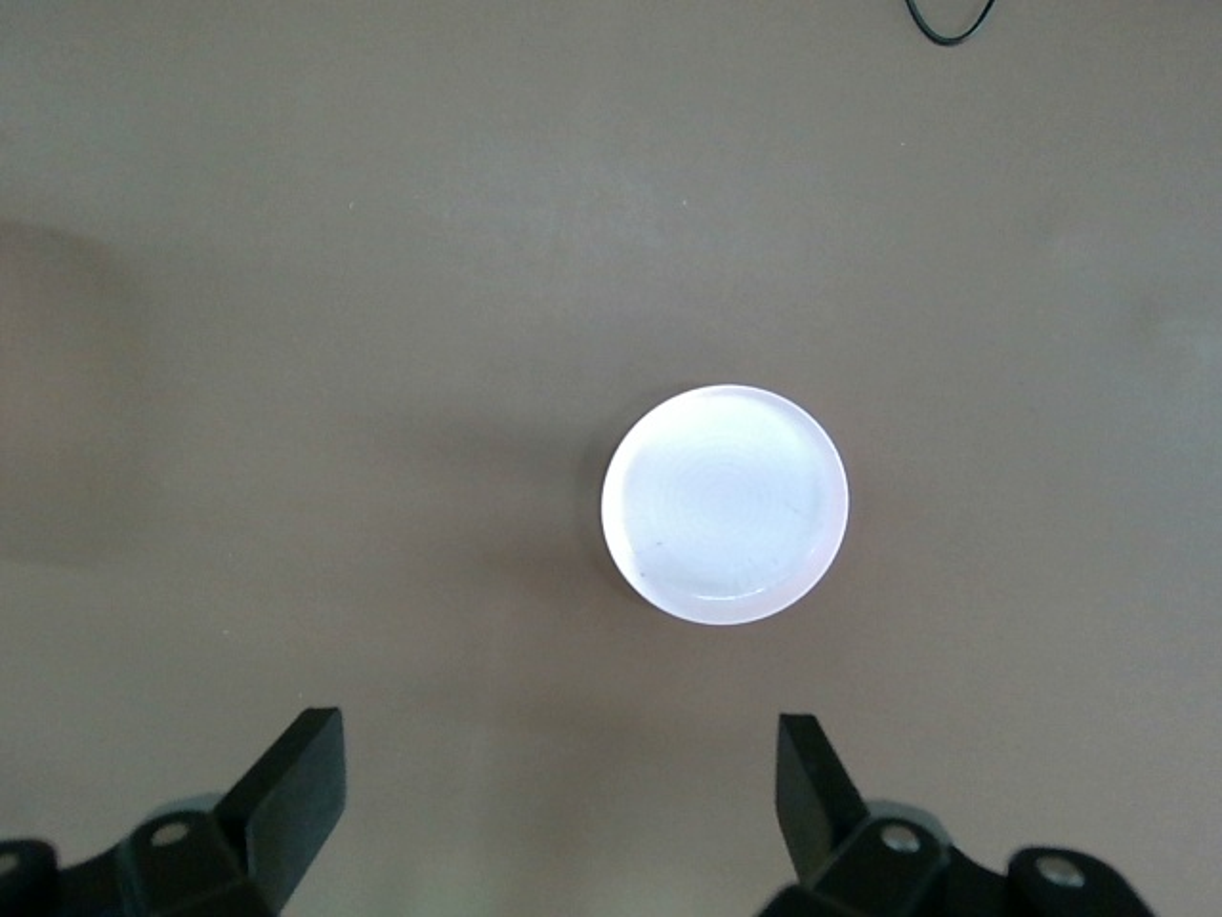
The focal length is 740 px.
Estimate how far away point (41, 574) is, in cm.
58.8
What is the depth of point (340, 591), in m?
0.588
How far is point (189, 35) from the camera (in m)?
0.514
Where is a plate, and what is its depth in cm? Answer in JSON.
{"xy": [728, 486], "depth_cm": 56.8}
